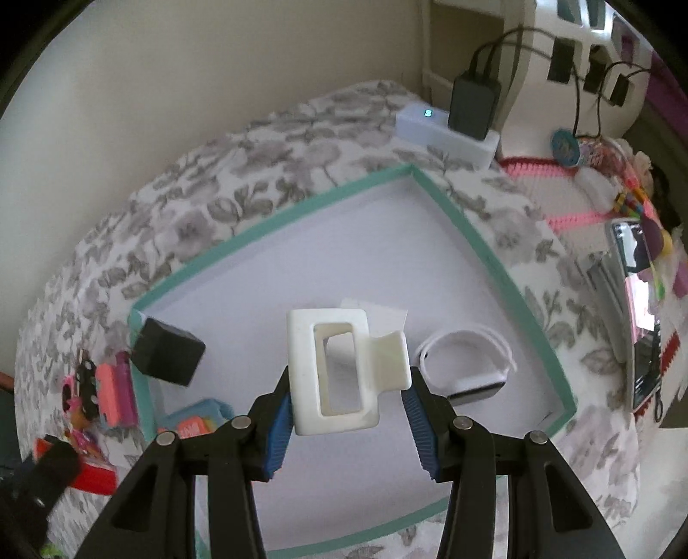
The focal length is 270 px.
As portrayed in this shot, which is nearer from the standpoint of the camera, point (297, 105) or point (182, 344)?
point (182, 344)

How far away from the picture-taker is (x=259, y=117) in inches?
14.01

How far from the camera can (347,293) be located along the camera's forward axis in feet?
0.642

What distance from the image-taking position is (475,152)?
22.0cm

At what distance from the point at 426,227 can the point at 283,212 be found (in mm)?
117

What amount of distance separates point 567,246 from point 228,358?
1.091ft

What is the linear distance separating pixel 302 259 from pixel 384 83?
36.2 cm

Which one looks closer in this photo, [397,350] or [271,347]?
[397,350]

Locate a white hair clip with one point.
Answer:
(333, 372)

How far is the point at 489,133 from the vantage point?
213 mm

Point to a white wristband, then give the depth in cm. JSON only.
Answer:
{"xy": [469, 361], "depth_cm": 16.5}

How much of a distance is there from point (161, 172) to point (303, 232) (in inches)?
13.32

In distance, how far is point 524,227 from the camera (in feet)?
0.654

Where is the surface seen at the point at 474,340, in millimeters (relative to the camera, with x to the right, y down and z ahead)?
(83, 25, 161)

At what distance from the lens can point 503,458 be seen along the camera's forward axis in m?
0.062

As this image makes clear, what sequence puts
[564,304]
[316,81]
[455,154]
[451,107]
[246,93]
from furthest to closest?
[316,81] → [246,93] → [455,154] → [451,107] → [564,304]

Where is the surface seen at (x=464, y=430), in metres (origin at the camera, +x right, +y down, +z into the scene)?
(0.037, 0.040, 0.072)

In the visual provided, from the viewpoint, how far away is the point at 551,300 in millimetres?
172

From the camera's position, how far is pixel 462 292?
184 mm
